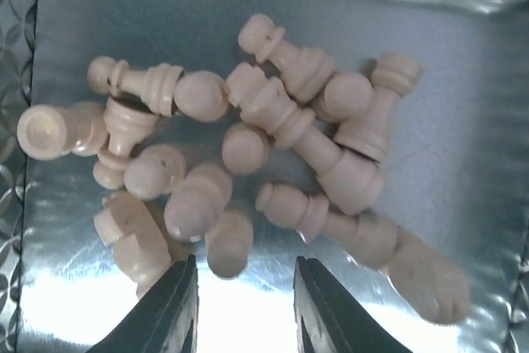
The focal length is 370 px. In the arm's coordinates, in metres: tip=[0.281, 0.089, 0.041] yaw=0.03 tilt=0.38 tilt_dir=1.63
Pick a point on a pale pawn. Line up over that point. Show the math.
Pale pawn: at (305, 68)
Where the gripper would land: (245, 270)
Gap right in the image ≈ 0.017 m
Gap up in the image ≈ 0.056 m
Image right, in the arm's axes = (cos(yaw), sin(yaw)) = (cos(0.03), sin(0.03)) = (1.000, 0.030)
Image up, in the arm's axes = (-sin(yaw), cos(yaw)) = (-0.030, 1.000)
Move = gap right * image right + gap up * image up = 0.017 * (1.000, 0.030) + 0.056 * (-0.030, 1.000) = (0.015, 0.057) m
Target = tip + move = (0.281, 0.089) + (0.015, 0.057) = (0.296, 0.146) m
Length of the move = sqrt(0.015^2 + 0.057^2) = 0.059 m
Lined up already (within 0.02 m)? 0.059 >= 0.02, so no
